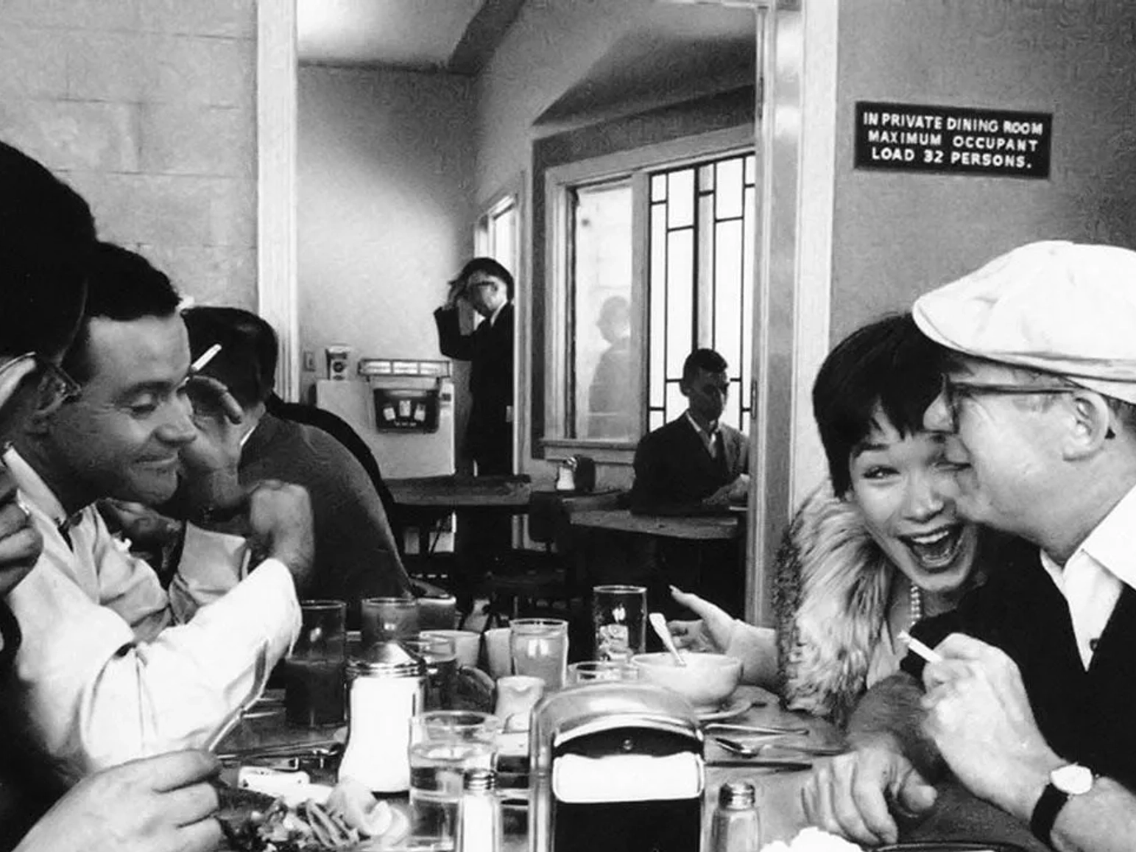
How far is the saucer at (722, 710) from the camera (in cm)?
229.5
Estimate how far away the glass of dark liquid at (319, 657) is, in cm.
216.8
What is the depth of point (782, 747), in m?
2.010
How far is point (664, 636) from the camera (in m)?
2.254
